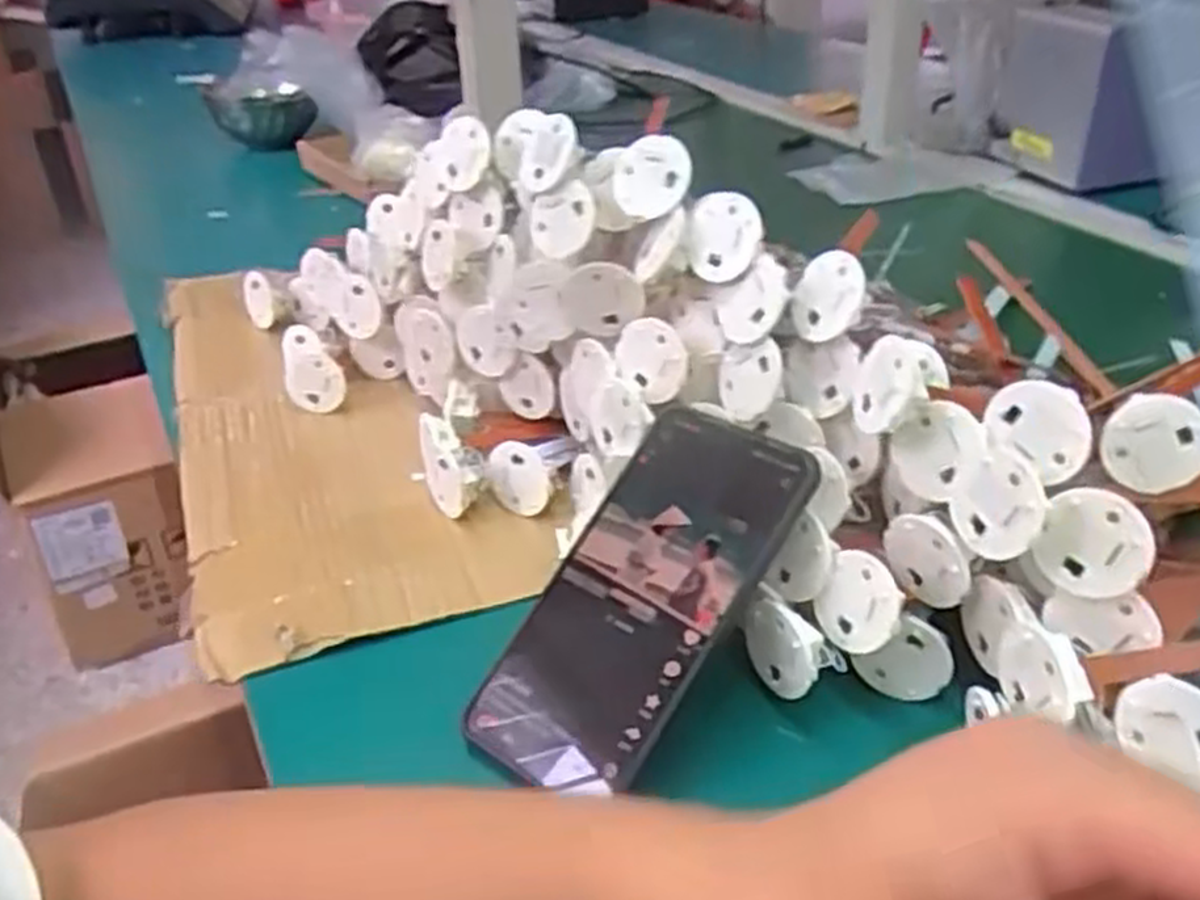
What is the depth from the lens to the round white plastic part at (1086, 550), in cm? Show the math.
Edge pixels: (1031, 546), (1156, 546)
Physical span across the line of sight ≈ 4.4 cm
Span in the image = 1156 - 1031 = 125 px
Focal length ≈ 1020 px
Depth = focal length * physical span / span in the image = 1020 * 4.4 / 125 = 35.9 cm
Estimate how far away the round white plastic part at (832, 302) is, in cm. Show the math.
Edge pixels: (828, 251), (828, 341)
Physical span across the line of sight ≈ 3.9 cm
Span in the image = 341 - 251 = 90 px
Depth = focal length * physical span / span in the image = 1020 * 3.9 / 90 = 44.2 cm
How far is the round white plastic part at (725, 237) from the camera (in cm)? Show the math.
Edge pixels: (725, 191), (725, 283)
Physical span across the line of sight ≈ 4.1 cm
Span in the image = 283 - 191 = 92 px
Depth = focal length * physical span / span in the image = 1020 * 4.1 / 92 = 45.5 cm
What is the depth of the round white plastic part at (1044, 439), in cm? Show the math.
Edge pixels: (1002, 387), (1086, 464)
Physical span across the line of sight ≈ 4.1 cm
Span in the image = sqrt((1086 - 1002)^2 + (464 - 387)^2) = 114 px
Depth = focal length * physical span / span in the image = 1020 * 4.1 / 114 = 36.7 cm
